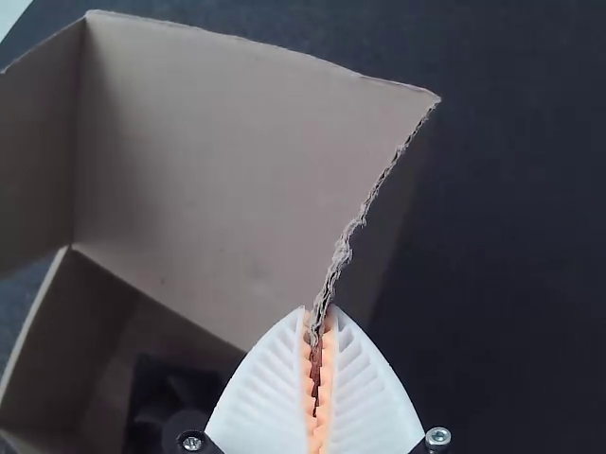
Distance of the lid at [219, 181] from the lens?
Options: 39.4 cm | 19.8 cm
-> 19.8 cm
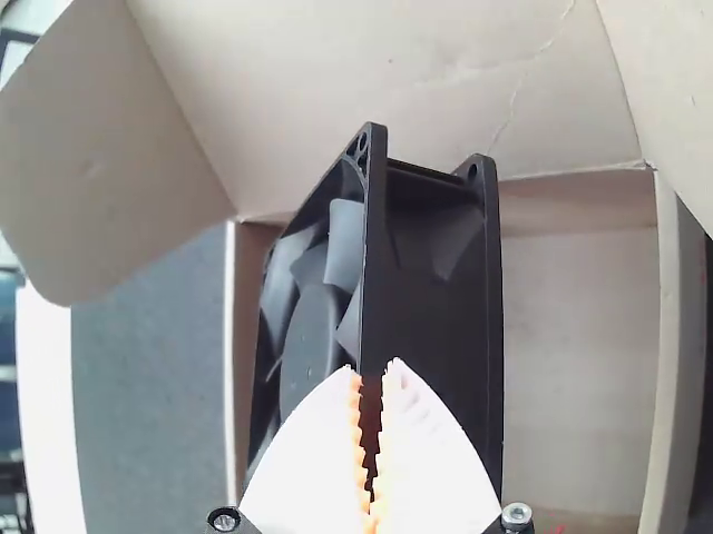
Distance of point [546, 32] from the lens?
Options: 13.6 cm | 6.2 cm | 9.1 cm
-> 13.6 cm
